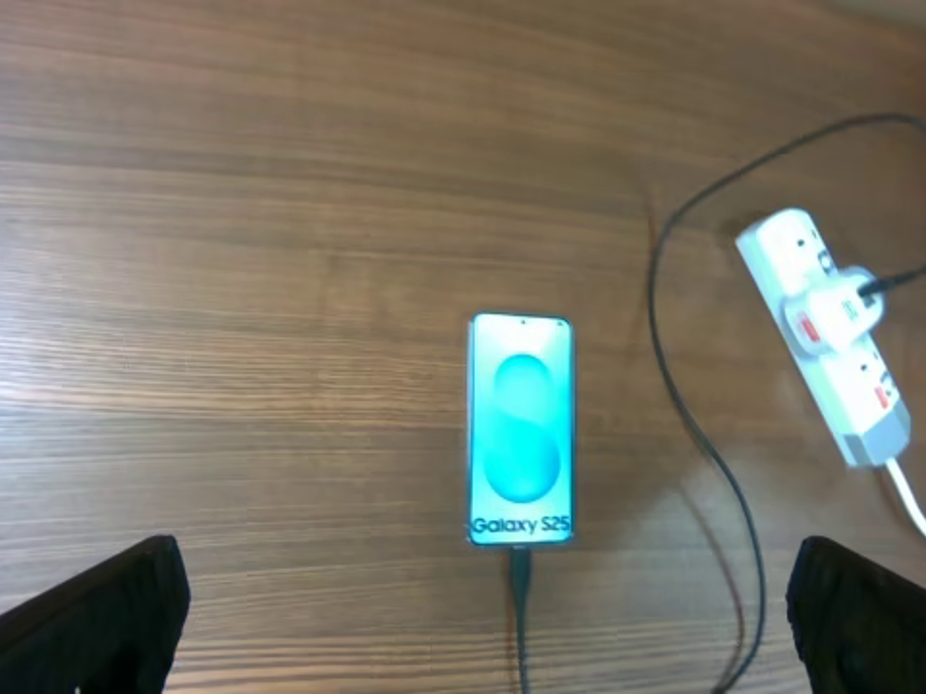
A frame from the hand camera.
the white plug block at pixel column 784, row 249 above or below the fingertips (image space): above
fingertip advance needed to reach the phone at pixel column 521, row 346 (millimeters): 298
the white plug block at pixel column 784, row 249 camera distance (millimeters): 470
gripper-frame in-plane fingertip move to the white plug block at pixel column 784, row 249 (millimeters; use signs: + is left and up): -218, -67
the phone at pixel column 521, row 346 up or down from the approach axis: down
